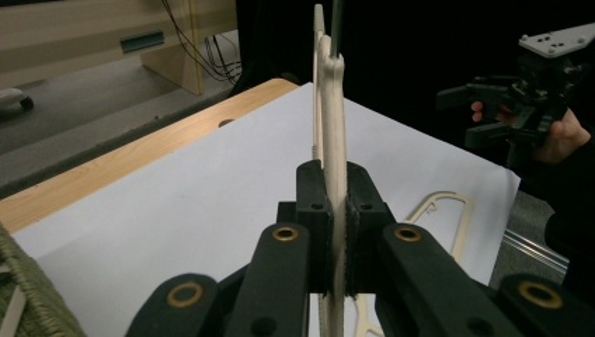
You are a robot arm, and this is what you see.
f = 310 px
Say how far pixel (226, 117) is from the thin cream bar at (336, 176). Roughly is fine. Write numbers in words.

Five hundred eighty-nine millimetres

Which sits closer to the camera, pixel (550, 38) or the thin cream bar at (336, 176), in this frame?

The thin cream bar at (336, 176)

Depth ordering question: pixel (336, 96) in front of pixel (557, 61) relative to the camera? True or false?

True

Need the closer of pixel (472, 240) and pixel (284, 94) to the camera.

Pixel (472, 240)

